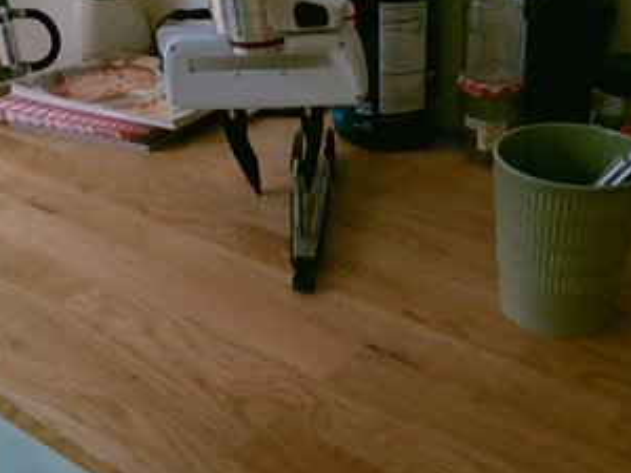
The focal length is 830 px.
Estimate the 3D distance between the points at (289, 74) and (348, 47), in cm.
6.6
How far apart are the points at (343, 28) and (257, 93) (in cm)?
10.7
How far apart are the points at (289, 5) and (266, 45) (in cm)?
4.7
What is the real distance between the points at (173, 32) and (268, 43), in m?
0.102
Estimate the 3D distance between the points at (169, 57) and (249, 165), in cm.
13.1
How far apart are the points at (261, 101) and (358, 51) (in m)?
0.109
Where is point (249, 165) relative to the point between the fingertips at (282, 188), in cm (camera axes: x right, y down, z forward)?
-3.2, -2.2, -2.3
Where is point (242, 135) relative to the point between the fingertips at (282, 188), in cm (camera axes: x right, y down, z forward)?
-3.6, -4.9, -3.9
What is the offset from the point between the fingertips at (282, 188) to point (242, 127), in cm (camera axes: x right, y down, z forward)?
-3.5, -5.7, -4.4
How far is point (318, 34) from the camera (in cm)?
76.1
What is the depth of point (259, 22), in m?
0.746
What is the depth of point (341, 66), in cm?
78.3
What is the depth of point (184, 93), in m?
0.815
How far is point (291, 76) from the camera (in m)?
0.794
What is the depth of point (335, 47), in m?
0.771
